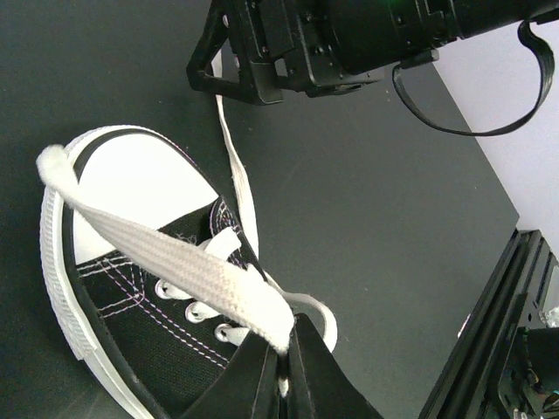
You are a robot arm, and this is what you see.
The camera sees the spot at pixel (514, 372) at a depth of 0.350 meters.
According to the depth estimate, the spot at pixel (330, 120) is 0.331 meters from the camera.
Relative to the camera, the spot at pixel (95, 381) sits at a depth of 0.148 meters.
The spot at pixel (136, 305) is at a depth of 0.138 meters.
